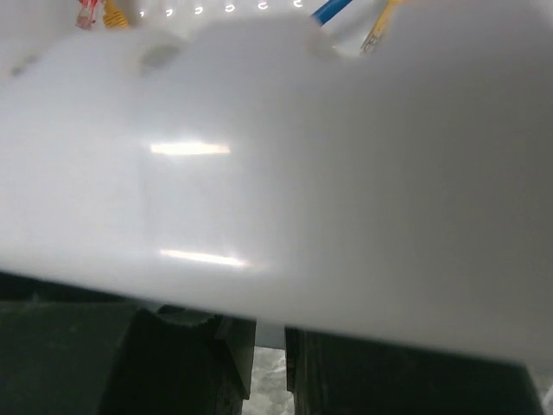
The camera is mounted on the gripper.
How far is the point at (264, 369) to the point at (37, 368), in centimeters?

about 17.9 centimeters

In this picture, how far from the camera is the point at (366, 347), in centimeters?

about 3.3 centimeters

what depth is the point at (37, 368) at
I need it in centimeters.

about 3.1 centimeters

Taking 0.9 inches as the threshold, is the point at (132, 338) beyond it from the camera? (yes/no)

yes

